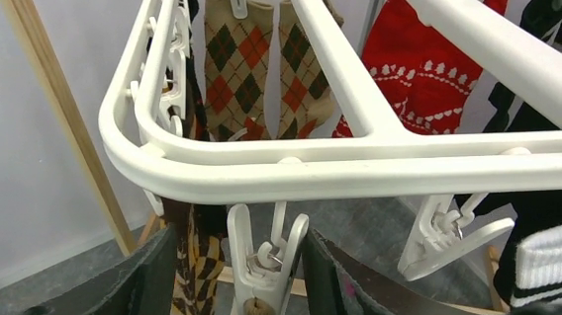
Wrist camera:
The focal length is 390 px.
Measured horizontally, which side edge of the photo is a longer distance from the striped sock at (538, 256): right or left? Left.
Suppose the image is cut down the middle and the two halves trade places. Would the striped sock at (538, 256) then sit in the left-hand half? Yes.
